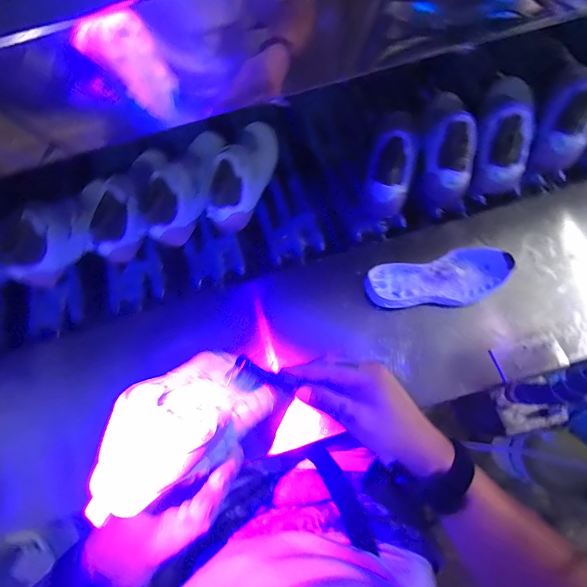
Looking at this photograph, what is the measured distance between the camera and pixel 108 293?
1.827 feet

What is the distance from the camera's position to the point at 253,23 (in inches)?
21.36

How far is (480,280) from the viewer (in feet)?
1.489

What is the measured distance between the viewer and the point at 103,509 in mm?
195

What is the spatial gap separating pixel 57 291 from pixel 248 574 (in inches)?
20.15

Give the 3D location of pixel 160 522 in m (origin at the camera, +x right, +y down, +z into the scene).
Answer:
(-0.113, 0.194, 0.275)

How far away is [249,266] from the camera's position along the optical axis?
0.547 metres

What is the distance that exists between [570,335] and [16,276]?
2.666 feet

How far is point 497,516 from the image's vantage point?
309 millimetres

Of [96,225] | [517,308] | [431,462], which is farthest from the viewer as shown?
[96,225]

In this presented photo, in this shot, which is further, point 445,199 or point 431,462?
point 445,199

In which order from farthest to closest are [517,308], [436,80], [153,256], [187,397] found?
[436,80] → [153,256] → [517,308] → [187,397]

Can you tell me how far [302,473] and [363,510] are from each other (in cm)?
9.8

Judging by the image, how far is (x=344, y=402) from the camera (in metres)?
0.306

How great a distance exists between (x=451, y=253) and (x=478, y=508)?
12.23 inches

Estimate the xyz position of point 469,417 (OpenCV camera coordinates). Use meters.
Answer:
(0.304, 0.215, 0.567)

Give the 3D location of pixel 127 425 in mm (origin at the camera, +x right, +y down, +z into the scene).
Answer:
(-105, 84, 206)

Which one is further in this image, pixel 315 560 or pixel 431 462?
pixel 315 560

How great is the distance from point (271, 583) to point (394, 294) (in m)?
0.355

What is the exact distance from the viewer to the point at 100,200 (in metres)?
0.519

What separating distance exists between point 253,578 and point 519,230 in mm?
557

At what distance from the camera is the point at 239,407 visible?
27.6 cm

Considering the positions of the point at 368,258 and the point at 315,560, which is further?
the point at 368,258
